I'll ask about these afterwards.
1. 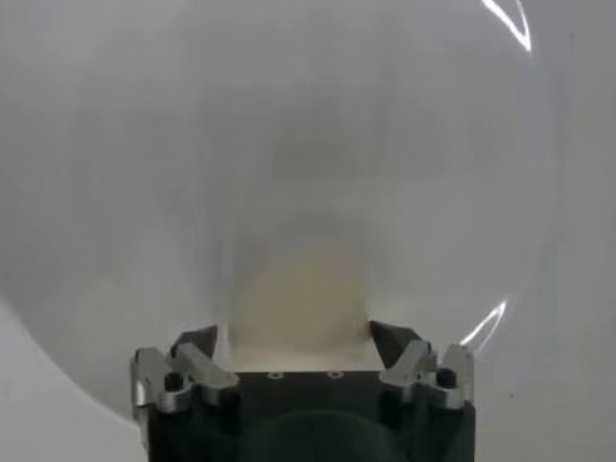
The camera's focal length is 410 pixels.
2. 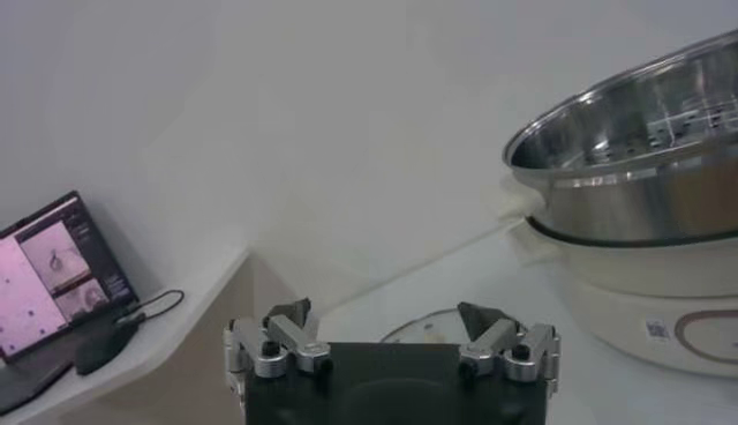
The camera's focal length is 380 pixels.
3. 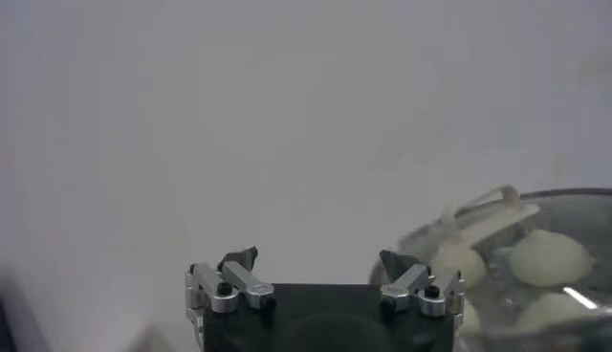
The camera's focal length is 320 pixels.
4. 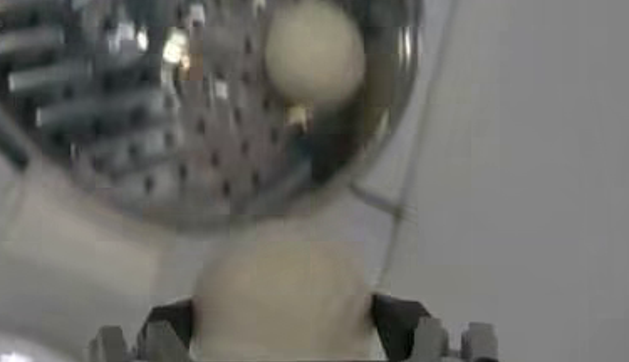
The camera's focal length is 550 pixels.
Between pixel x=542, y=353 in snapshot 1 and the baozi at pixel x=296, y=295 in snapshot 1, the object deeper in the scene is pixel x=542, y=353 in snapshot 1.
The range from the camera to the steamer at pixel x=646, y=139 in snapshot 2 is 46.1 cm.
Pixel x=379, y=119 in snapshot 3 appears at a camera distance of 67.2 cm.
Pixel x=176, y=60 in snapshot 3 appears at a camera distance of 66.4 cm.
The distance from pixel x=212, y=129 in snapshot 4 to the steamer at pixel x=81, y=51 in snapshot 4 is 10.1 cm.
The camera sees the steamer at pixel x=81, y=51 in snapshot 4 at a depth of 33.8 cm.
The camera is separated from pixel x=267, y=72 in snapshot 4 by 41.2 cm.
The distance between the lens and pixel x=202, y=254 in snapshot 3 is 69.4 cm.
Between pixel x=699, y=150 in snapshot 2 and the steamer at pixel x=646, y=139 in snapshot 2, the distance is 25.0 cm.
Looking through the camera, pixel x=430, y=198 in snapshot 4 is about 64.1 cm away.
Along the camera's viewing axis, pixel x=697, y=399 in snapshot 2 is 32.9 cm out.
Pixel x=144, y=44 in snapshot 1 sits 20.1 cm from the camera.
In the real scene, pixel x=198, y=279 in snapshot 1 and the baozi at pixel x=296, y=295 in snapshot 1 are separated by 5.6 cm, point to point.
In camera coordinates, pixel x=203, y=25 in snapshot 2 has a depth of 66.4 cm.
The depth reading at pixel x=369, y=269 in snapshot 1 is 25.3 cm.
